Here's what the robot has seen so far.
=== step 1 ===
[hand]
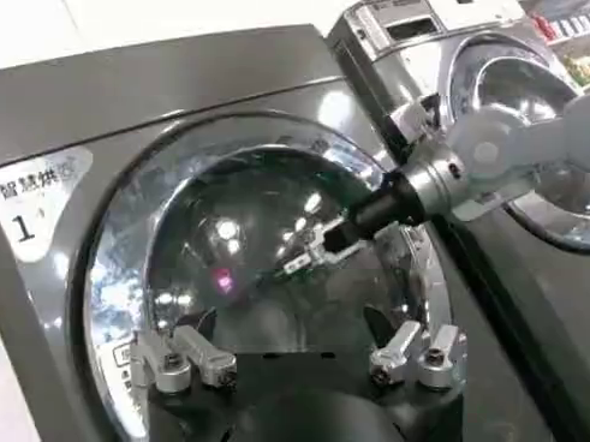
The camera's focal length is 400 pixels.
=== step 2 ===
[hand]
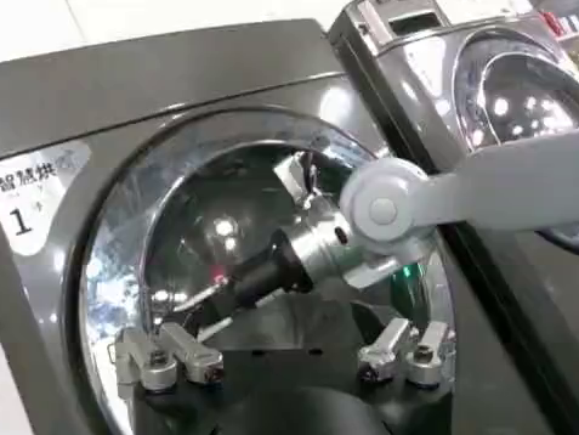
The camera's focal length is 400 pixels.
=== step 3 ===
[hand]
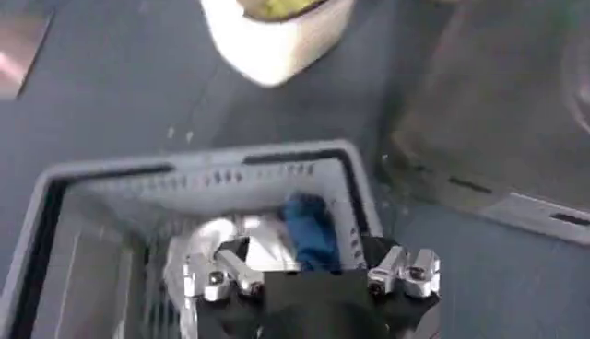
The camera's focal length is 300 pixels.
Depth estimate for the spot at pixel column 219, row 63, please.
69.6 centimeters
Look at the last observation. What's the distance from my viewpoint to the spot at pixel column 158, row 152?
57.4 centimeters
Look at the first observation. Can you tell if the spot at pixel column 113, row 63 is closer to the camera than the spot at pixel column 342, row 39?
yes
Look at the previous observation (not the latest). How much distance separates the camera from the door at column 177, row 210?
54.3 centimeters
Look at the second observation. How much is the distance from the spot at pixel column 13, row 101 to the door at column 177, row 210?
25.6 centimeters
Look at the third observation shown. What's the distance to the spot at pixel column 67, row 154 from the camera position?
58.2 centimeters
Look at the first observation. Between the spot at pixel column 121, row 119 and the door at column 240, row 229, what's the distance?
23.1 centimeters
